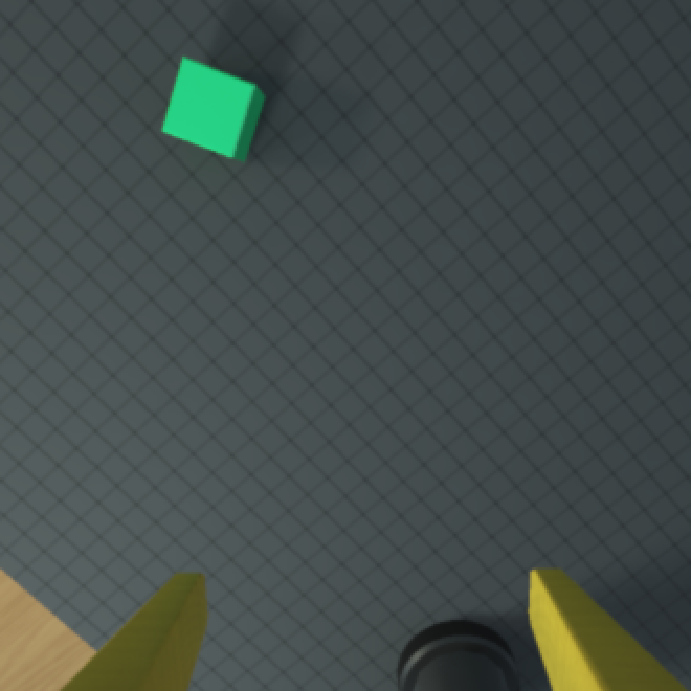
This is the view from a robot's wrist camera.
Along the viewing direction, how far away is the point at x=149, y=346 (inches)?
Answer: 16.6
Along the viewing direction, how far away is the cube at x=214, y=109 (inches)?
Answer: 13.7
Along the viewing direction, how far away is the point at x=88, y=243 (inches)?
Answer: 16.0
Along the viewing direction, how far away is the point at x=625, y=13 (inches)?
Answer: 14.6
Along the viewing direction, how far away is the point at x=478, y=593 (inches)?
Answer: 18.1
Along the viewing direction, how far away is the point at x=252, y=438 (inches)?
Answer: 17.1
